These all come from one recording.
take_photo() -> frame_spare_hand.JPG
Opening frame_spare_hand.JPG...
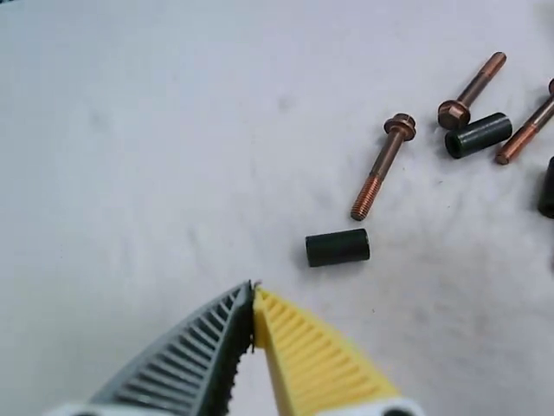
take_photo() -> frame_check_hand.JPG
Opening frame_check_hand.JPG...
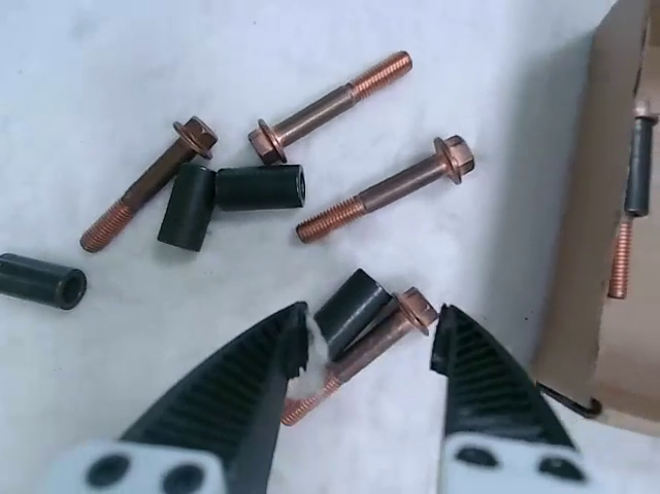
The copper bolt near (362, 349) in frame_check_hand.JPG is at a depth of 6.9 inches.
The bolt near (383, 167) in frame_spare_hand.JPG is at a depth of 9.2 inches.
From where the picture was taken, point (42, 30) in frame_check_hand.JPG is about 8.5 inches away.
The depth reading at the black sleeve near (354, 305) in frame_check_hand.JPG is 6.7 inches.
